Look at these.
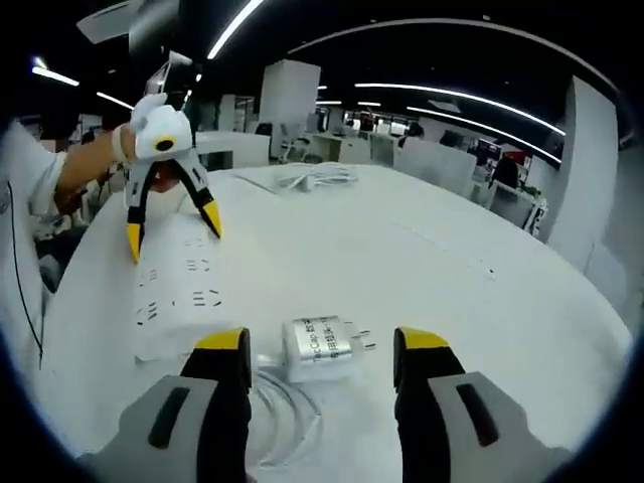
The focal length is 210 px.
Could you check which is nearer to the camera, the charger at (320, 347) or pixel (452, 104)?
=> The charger at (320, 347)
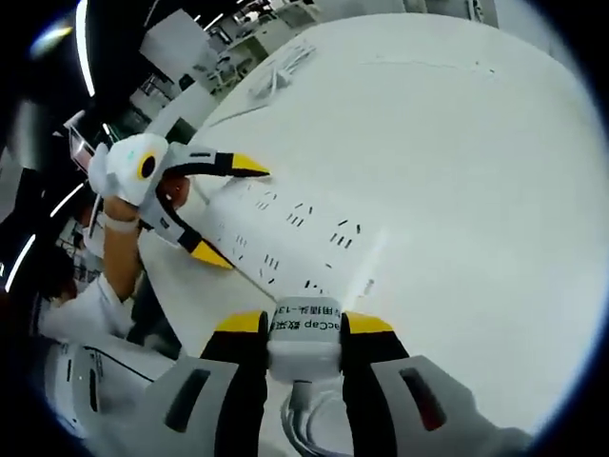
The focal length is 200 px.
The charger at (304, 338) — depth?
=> 81 mm
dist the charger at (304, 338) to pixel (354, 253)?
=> 96 mm
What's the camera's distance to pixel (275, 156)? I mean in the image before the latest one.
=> 3855 mm
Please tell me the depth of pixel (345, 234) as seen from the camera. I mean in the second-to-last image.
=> 317 mm
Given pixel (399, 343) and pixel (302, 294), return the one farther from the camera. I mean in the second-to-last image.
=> Pixel (302, 294)
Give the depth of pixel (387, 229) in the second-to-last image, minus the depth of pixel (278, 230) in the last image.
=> 162 mm
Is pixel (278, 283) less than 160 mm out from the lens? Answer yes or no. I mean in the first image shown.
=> No
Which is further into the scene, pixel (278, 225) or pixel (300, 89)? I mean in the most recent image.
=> Pixel (300, 89)
